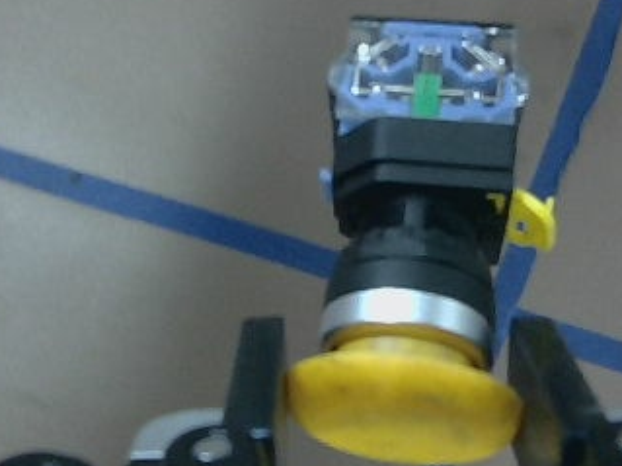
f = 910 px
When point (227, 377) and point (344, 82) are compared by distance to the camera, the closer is point (344, 82).
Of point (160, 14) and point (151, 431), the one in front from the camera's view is point (151, 431).
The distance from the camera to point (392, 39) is 172 mm.
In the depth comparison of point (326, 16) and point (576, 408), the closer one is point (576, 408).
